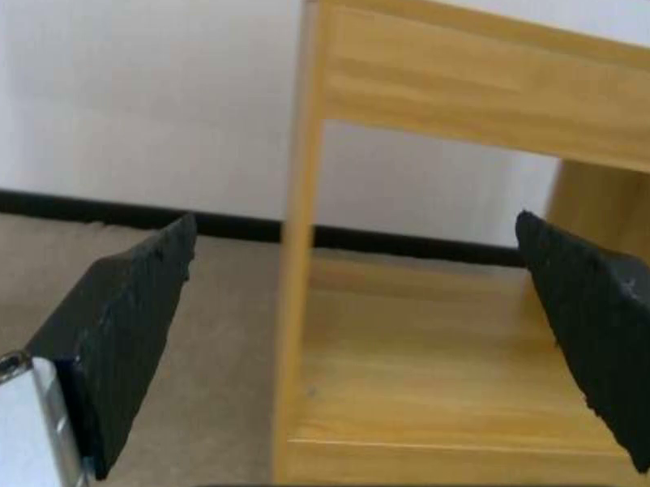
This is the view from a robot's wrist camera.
Please report the distance between the lens and point (x=169, y=61).
[A] 1.424 metres
[B] 0.914 metres
[C] 0.586 metres
[D] 0.376 metres
B
Which one's nearer, point (x=242, y=227) or point (x=598, y=100)?
[A] point (x=242, y=227)
[B] point (x=598, y=100)
B
Point (x=53, y=470) is less than 0.1 metres from camera, true?
[A] No
[B] Yes
B
distance from camera to point (x=520, y=160)?
[A] 1.988 metres
[B] 1.039 metres
B
How far is point (x=59, y=185) to point (x=53, y=470)?
[A] 0.687 metres
[B] 1.139 metres
B
What is the direct line distance between point (x=598, y=100) and point (x=284, y=56)?
[A] 0.701 metres
[B] 1.013 metres
A
